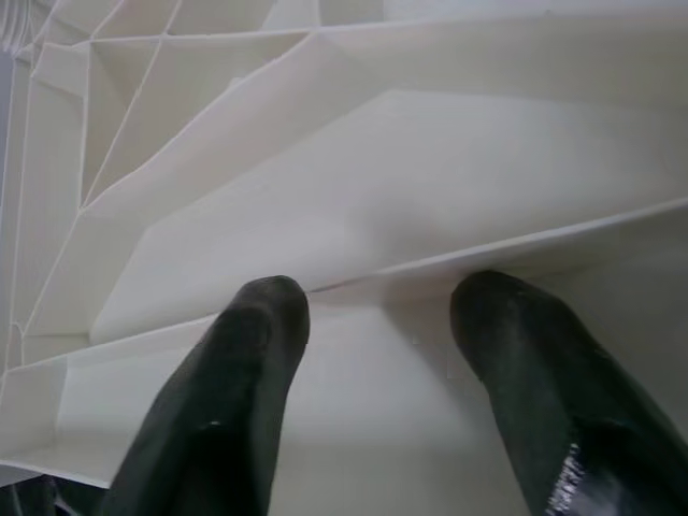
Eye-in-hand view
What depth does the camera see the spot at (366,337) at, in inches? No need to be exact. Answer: 5 inches
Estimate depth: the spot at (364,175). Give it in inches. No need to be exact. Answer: 5 inches
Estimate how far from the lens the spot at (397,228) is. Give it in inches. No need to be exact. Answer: 5 inches
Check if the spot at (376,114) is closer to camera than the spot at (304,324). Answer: nope
